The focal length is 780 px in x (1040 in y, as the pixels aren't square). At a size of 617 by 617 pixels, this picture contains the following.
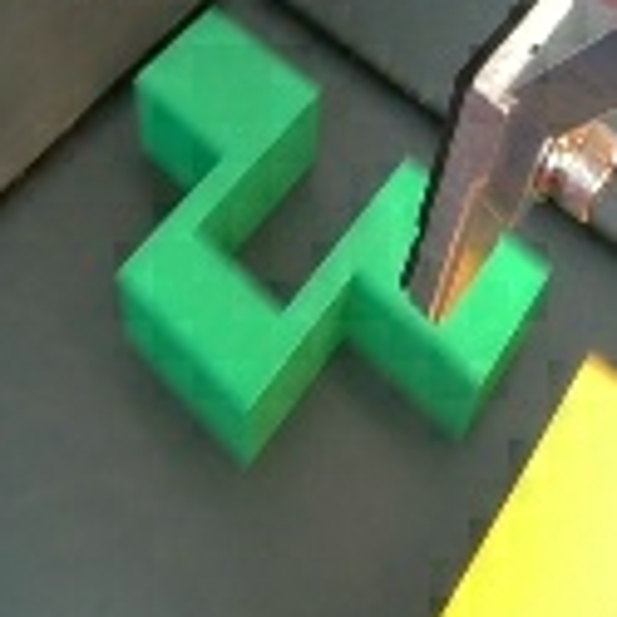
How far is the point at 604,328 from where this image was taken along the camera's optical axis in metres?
0.302

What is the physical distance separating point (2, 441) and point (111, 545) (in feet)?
0.163

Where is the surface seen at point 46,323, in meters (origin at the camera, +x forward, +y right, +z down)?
(0.283, -0.099, 0.004)

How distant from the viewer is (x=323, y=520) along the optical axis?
25.9 centimetres

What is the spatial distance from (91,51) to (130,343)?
0.105m

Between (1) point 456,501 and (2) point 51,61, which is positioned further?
(2) point 51,61

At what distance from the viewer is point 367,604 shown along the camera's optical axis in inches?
9.78

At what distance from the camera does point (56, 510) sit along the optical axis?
25.2cm

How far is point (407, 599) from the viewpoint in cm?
25.0

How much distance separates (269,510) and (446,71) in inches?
6.43

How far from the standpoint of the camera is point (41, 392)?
0.271 metres

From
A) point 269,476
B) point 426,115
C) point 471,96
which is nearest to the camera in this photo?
point 471,96

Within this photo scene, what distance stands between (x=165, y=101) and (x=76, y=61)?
0.051m

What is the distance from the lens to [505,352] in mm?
270

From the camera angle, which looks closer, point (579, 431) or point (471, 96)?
point (471, 96)

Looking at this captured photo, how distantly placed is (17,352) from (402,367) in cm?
13.9

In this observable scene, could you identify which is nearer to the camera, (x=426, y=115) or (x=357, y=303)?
(x=357, y=303)

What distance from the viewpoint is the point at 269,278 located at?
300mm

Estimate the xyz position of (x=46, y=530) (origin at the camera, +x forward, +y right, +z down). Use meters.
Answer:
(0.249, -0.086, 0.055)

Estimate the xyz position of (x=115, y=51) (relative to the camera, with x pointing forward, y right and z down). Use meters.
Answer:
(0.332, -0.085, -0.086)

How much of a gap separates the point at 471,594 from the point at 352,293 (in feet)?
0.294

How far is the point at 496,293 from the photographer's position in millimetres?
268

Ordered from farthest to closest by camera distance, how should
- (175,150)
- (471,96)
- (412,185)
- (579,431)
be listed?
(175,150) → (412,185) → (579,431) → (471,96)
